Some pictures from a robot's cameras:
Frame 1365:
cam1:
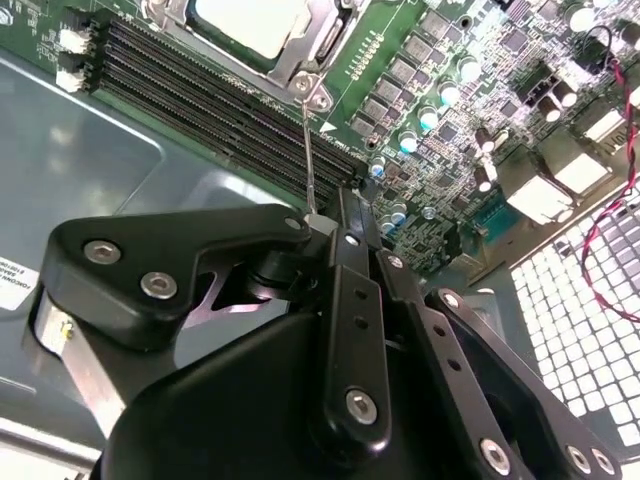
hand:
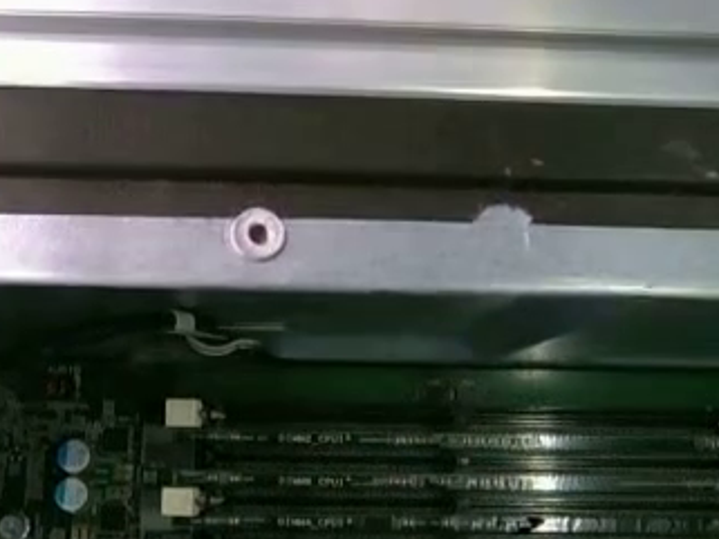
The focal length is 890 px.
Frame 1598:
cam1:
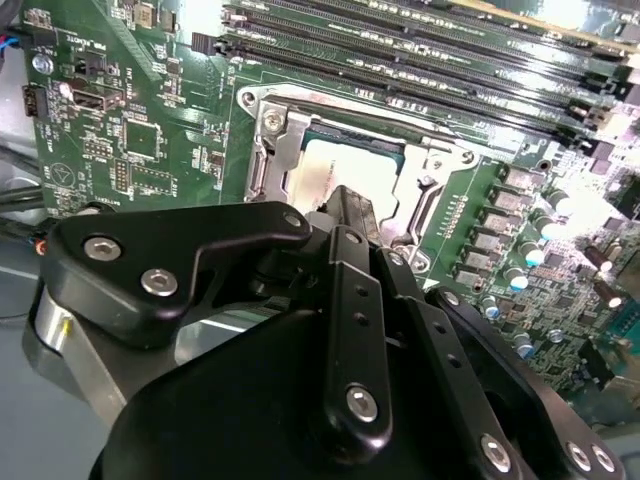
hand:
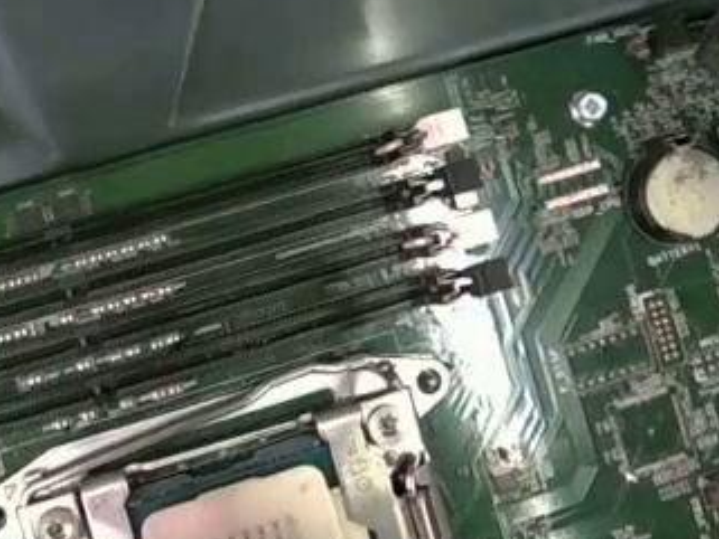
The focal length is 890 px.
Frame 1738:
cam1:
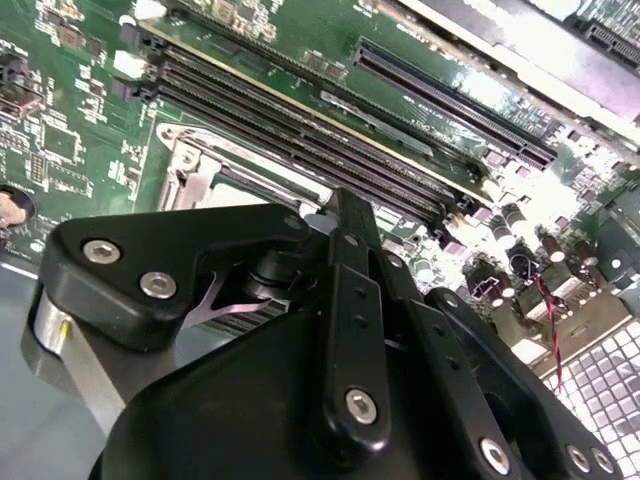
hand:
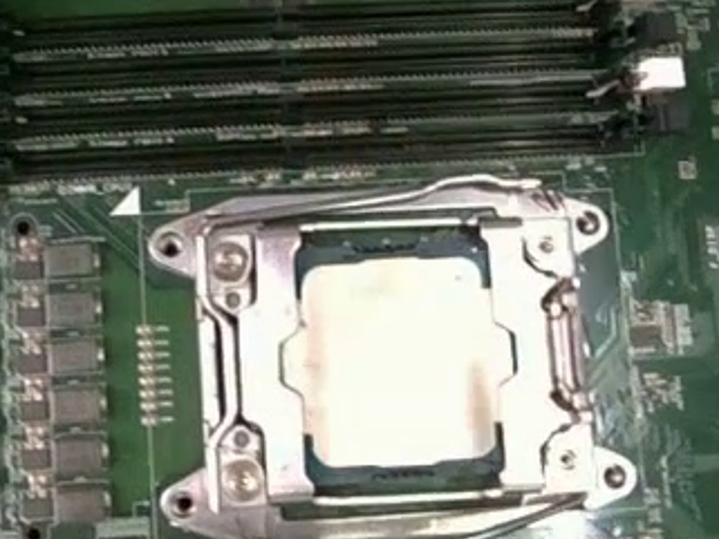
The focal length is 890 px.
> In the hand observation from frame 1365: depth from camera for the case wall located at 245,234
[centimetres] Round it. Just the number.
8
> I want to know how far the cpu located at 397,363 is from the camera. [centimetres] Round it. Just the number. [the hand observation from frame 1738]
19
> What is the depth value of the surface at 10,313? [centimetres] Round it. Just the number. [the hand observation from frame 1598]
17
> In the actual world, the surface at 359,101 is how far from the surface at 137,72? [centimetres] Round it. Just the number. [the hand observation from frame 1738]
5
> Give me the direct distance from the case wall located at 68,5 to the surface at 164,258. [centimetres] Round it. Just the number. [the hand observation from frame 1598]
10
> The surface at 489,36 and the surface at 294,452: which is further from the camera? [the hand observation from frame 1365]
surface at 489,36
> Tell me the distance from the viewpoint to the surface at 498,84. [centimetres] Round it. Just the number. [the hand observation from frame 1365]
28
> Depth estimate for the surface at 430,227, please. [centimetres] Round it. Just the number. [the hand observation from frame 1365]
9
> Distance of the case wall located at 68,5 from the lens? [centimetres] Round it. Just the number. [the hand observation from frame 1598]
8
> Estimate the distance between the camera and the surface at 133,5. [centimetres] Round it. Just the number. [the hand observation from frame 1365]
26
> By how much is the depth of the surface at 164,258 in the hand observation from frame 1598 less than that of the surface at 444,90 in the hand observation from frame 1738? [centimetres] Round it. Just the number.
3
